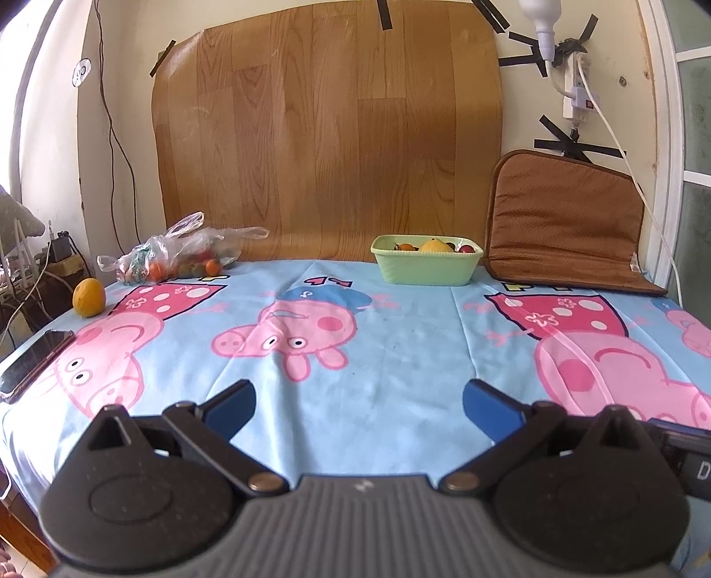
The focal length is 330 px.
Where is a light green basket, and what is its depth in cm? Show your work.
Position in the image: (427, 269)
Edge pixels: (376, 258), (478, 262)
Apparent size = √((478 − 376)² + (262 − 258)²) = 102 px
Real size ≈ 15.3 cm
Depth = focal length × real size / apparent size = 330 × 15.3 / 102 = 49.5 cm
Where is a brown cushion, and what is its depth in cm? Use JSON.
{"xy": [565, 231], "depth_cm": 57.1}
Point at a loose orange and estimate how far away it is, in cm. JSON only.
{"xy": [89, 297], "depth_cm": 39.1}
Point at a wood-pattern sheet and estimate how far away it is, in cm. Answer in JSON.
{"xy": [329, 134], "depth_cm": 56.9}
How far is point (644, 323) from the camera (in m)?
0.337
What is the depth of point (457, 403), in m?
0.249
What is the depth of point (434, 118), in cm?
52.1
